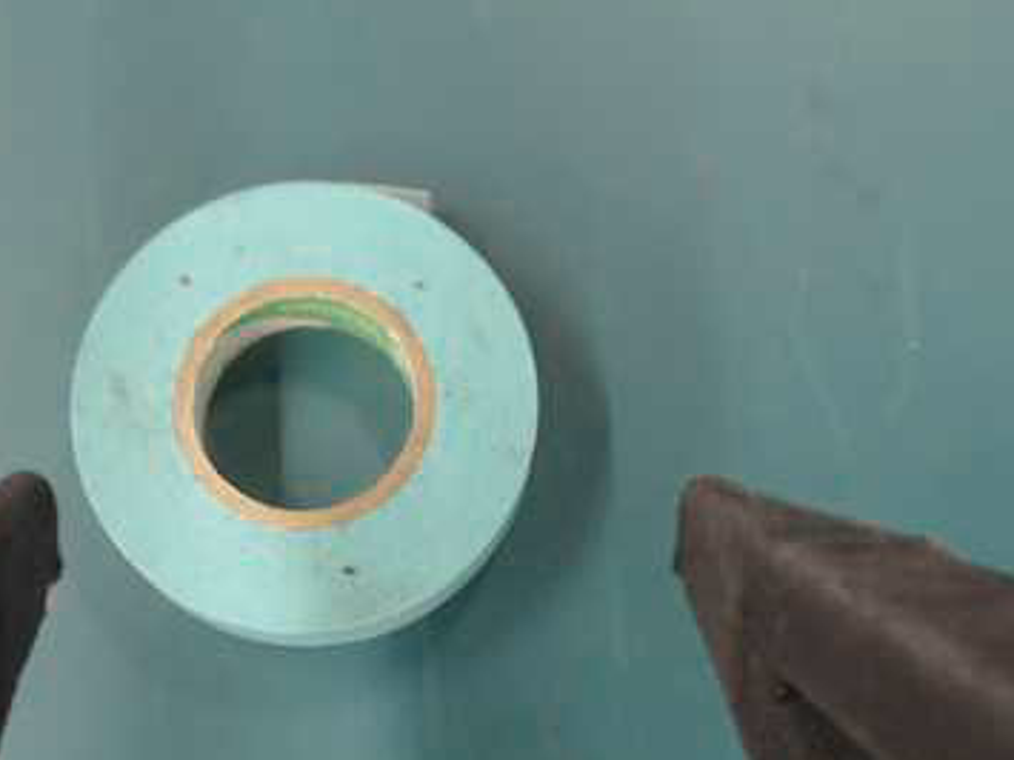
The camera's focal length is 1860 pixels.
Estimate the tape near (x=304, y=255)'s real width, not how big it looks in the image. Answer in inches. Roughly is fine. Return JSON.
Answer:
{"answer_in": 2}
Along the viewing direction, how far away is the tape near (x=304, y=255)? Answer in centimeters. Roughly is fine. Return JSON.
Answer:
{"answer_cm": 21}
